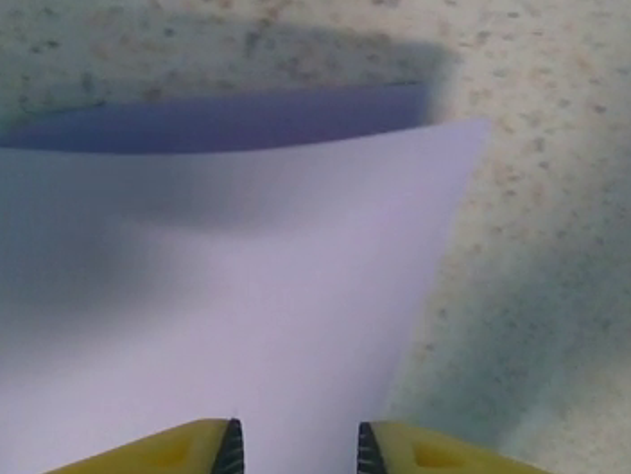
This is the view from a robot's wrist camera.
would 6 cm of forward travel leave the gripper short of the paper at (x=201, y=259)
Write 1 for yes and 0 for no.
0
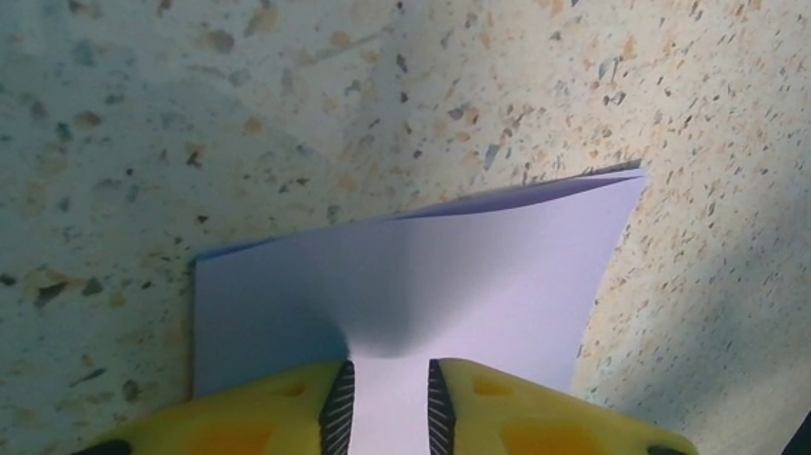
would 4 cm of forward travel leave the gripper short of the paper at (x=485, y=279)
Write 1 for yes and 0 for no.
0
